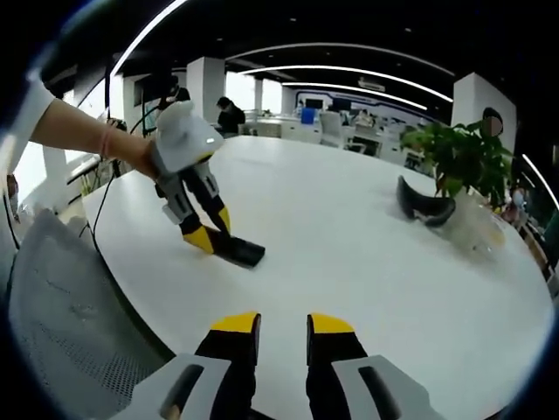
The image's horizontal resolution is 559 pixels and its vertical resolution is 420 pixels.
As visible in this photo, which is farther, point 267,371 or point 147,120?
point 147,120

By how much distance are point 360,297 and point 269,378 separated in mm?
148

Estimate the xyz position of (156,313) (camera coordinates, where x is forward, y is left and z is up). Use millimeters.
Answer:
(168, 151, -108)

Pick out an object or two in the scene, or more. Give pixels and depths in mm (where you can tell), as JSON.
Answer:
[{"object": "grey mesh chair", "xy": [62, 297]}, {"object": "potted plant", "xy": [462, 153]}, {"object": "remote", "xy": [240, 252], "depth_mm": 256}, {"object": "table", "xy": [349, 227], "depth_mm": 336}]

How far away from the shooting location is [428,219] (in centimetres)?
35.0

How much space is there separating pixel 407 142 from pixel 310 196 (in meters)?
0.35

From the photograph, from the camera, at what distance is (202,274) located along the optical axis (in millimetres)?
229

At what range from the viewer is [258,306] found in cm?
19.8

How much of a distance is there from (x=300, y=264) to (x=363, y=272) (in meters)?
0.09

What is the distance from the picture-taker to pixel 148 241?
0.27 meters

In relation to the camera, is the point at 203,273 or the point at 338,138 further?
the point at 338,138

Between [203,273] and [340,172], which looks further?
[340,172]

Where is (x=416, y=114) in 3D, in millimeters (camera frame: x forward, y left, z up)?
(3417, -3779, 3076)

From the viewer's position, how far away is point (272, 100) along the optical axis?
4.80m

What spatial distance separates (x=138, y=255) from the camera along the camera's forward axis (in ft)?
0.78

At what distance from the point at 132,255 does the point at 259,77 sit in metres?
5.92

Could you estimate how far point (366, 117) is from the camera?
3.73 metres

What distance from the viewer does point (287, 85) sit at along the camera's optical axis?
474.2 centimetres
